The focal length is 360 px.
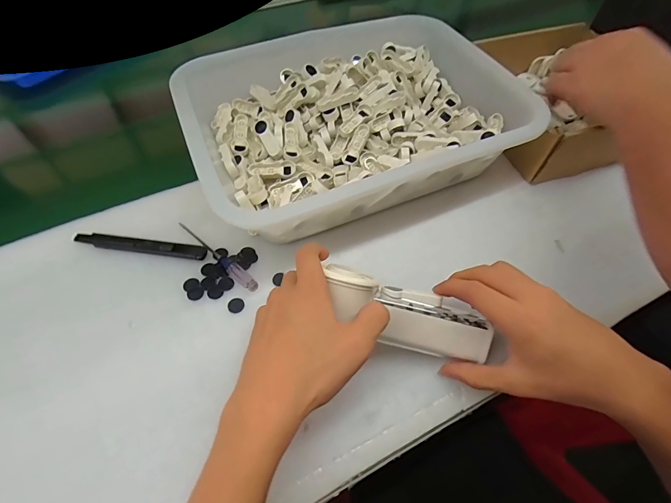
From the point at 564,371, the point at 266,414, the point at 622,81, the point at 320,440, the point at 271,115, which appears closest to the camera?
the point at 266,414

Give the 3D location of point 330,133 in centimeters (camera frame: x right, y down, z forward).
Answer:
(-0.5, -13.9, 42.0)

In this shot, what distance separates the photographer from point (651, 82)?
301mm

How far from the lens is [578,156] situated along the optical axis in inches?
18.72

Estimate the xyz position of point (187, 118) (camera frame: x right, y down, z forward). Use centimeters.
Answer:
(-14.8, -13.2, 35.6)

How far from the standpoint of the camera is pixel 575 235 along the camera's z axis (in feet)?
1.31

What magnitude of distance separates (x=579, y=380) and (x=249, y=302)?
0.26 m

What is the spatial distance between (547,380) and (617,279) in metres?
0.21

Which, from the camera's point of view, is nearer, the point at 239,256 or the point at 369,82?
the point at 239,256

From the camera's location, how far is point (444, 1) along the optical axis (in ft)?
2.81

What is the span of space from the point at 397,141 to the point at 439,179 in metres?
0.07

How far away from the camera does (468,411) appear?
0.29m

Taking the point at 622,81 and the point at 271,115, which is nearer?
the point at 622,81

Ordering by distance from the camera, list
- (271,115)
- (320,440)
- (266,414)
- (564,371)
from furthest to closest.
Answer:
(271,115) > (320,440) > (564,371) > (266,414)

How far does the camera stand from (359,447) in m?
0.27

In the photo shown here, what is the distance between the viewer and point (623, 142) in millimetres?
325

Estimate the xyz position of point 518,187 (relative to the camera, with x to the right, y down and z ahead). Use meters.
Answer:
(0.222, -0.078, 0.433)

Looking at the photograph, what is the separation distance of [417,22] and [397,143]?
0.19 m

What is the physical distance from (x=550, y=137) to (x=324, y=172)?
0.793ft

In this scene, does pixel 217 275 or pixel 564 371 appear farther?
pixel 217 275

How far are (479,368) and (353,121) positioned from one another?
290 millimetres

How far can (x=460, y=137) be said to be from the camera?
15.56 inches

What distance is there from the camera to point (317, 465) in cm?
26.0
